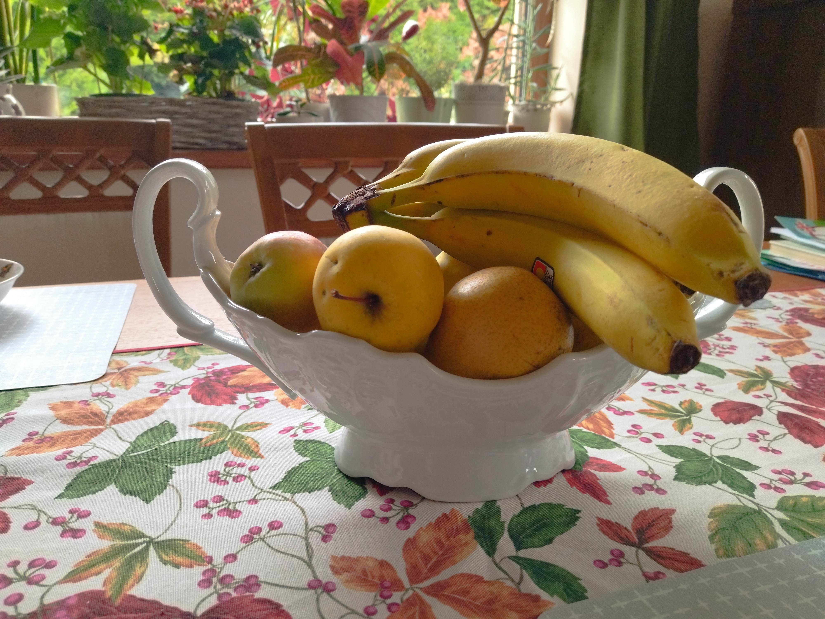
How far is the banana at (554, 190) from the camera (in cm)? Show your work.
Opposite edges: (335, 206), (769, 286)
Actual size: about 22.0 cm
Size in the image = sqrt((769 - 335)^2 + (286 - 206)^2) = 441 px
Focal length: about 640 px
Distance from the camera = focal length * actual size / size in the image = 640 * 22.0 / 441 = 31.9 cm
